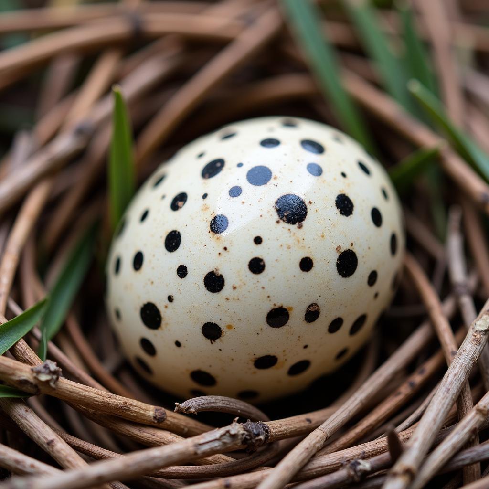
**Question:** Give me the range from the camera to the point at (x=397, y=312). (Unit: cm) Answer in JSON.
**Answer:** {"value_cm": 10}

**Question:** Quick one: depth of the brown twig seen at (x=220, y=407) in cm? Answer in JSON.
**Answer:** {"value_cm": 8}

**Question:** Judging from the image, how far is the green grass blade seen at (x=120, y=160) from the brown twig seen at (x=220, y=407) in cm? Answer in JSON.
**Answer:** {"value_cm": 3}

